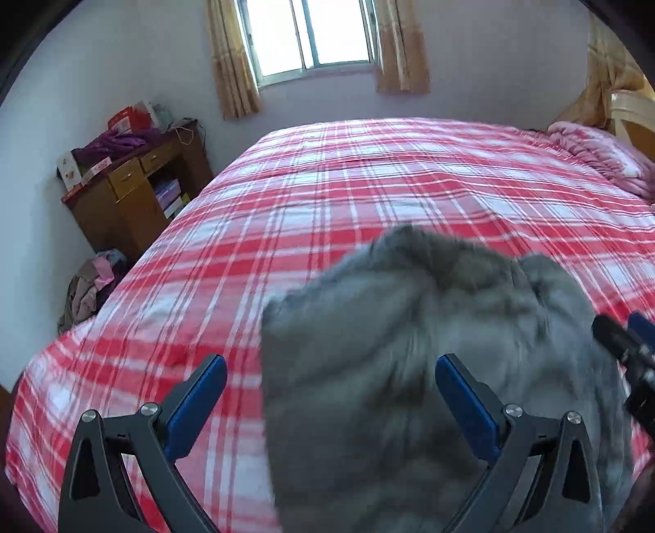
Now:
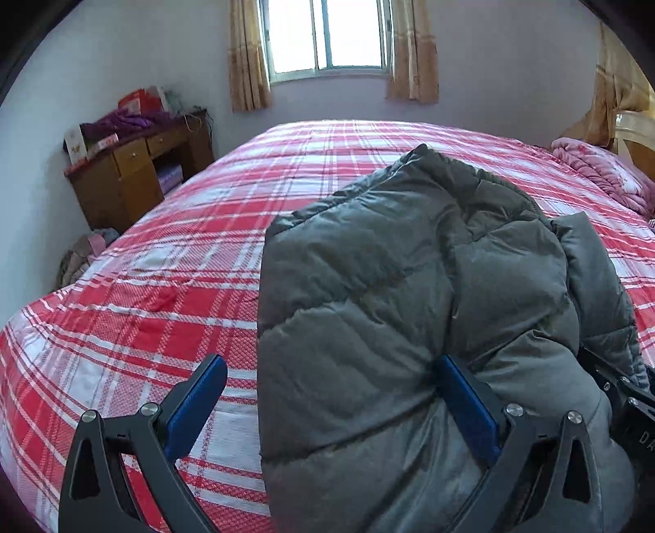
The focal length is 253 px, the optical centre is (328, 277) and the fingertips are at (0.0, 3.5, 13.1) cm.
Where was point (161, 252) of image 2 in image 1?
[166, 303]
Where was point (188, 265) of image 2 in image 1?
[193, 318]
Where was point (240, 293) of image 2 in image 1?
[244, 352]
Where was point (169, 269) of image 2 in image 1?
[176, 323]
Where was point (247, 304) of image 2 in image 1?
[251, 362]
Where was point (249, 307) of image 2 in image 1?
[253, 365]
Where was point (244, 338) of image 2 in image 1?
[252, 396]
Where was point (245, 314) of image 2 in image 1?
[251, 369]
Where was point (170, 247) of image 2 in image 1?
[173, 296]
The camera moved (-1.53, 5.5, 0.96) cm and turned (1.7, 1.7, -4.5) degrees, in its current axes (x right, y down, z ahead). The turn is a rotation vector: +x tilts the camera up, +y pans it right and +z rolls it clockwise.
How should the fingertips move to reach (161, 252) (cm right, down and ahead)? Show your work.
In image 1: (166, 303)
Lens distortion: too large to triangulate
Depth ≈ 26.5 cm
Right of the camera ≈ -20.8 cm
Down from the camera ≈ -3.1 cm
From the fingertips = (right, down, depth) - fingertips = (-20.8, -3.1, 26.5) - (0.0, 3.5, 13.1) = (-20.8, -6.6, 13.4) cm
If I closed now, would that point be between the fingertips? no
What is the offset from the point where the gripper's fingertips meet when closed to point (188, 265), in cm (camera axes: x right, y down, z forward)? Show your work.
In image 1: (193, 318)
Lens distortion: too large to triangulate
Depth ≈ 24.2 cm
Right of the camera ≈ -15.0 cm
Down from the camera ≈ -1.3 cm
From the fingertips = (right, down, depth) - fingertips = (-15.0, -1.3, 24.2) - (0.0, 3.5, 13.1) = (-15.0, -4.8, 11.1) cm
If I closed now, would that point be between the fingertips? no
